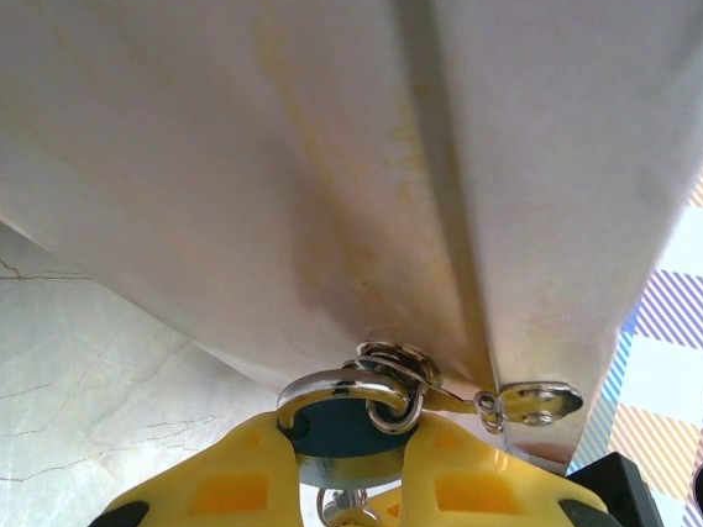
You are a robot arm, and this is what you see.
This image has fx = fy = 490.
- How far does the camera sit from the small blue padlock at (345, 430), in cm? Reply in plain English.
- Estimated at 8.4 cm.
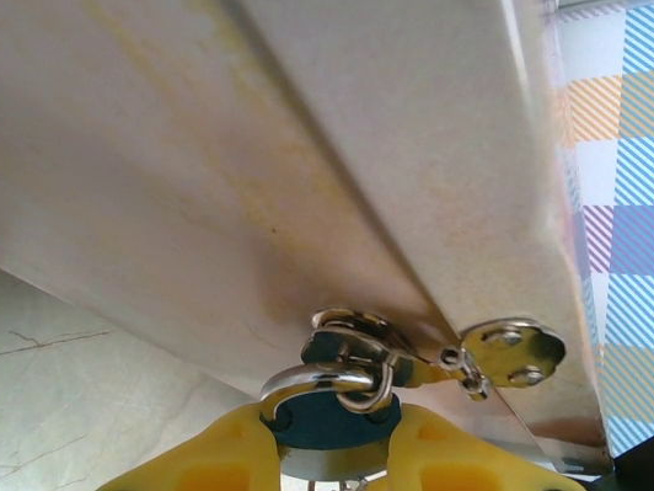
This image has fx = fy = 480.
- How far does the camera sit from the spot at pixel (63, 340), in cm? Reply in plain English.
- Estimated at 12.2 cm.
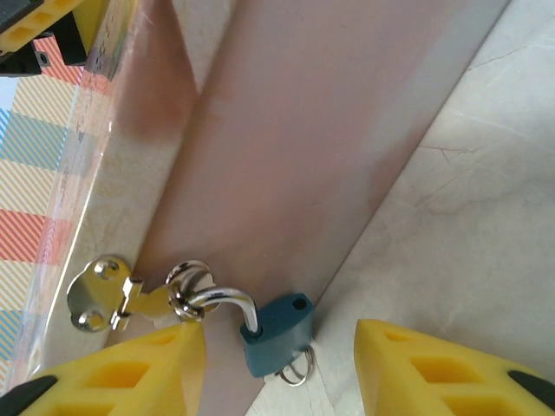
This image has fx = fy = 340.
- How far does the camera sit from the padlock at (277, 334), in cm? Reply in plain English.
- Estimated at 10.9 cm.
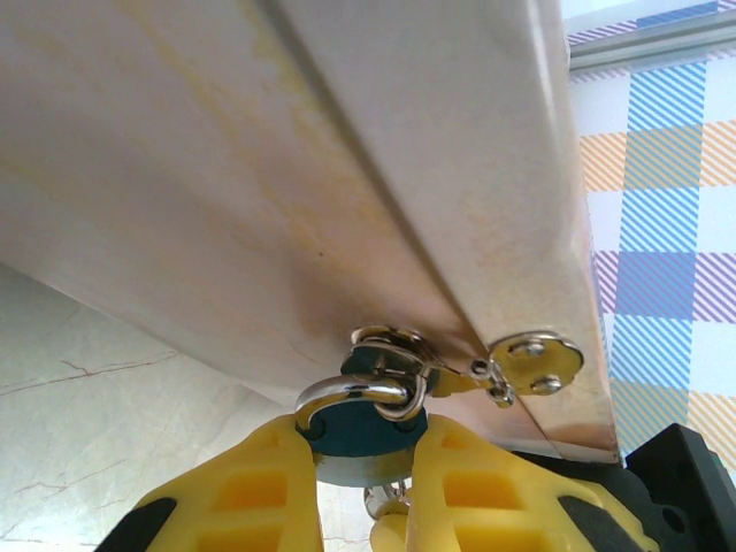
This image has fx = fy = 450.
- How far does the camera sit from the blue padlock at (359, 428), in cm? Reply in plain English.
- Estimated at 8.2 cm.
